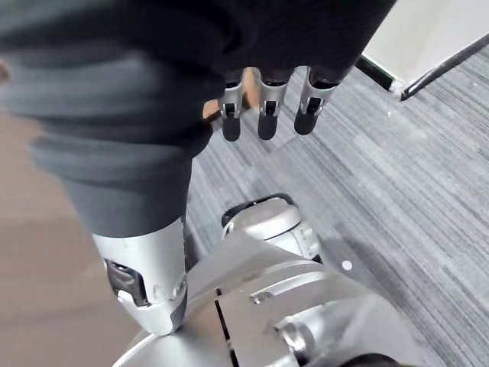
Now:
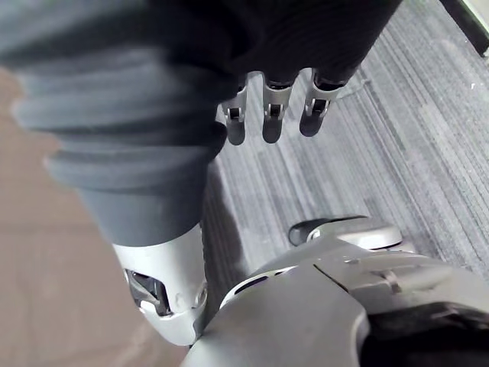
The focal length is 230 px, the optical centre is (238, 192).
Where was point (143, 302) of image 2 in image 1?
on the gripper
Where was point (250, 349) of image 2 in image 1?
out of view
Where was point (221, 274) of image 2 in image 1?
hidden
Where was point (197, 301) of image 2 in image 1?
on the gripper
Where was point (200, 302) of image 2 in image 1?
on the gripper
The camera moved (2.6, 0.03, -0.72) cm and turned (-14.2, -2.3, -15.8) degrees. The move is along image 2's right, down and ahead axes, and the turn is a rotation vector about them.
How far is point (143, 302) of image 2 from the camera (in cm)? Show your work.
Same point in image 1: it moves with the camera, so can't triangulate
Depth by eye: about 7.1 cm
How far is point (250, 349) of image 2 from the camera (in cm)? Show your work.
Same point in image 1: out of view, so can't triangulate
Depth by eye: about 6.0 cm
